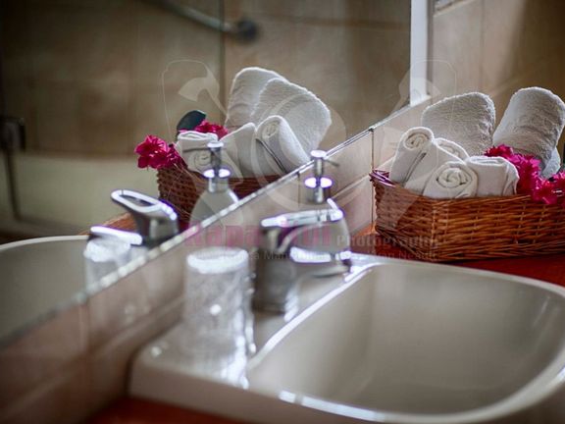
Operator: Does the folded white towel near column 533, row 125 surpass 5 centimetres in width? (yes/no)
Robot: Yes
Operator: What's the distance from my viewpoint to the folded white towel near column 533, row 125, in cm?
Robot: 199.2 centimetres
